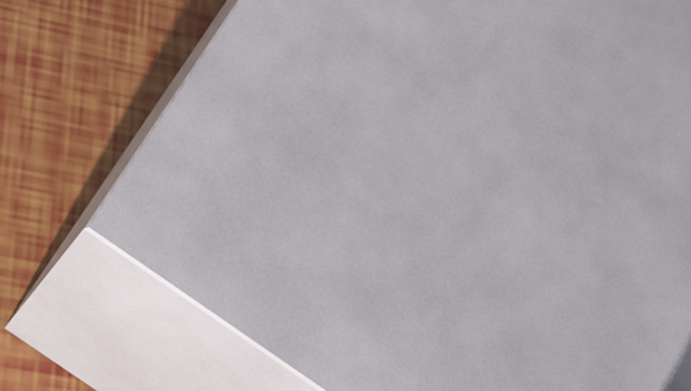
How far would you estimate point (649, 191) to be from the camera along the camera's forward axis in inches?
24.46

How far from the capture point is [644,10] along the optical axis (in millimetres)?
651

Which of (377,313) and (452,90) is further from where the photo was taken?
(452,90)

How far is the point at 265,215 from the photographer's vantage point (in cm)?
56.1

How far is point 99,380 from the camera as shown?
599mm

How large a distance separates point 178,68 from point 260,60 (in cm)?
8.7

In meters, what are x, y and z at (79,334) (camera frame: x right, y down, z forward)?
(-0.076, 0.040, 0.583)

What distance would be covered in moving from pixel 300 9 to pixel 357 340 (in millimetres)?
102

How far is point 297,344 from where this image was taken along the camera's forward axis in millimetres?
549

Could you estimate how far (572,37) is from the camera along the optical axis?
2.077 feet

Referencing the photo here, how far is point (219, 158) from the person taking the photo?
1.845 ft

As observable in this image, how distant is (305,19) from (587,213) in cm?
10.2

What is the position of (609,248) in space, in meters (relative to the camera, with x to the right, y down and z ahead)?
(0.078, 0.016, 0.606)

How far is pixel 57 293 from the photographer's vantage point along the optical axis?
1.870 feet

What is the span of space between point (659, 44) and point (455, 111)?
0.08 metres

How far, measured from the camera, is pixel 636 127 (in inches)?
24.78

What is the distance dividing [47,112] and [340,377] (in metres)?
0.15

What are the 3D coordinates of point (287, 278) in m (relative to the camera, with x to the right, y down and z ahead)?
(-0.016, 0.023, 0.556)

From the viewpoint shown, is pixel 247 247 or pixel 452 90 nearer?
pixel 247 247

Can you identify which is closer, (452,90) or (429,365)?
(429,365)

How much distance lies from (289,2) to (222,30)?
0.03 meters
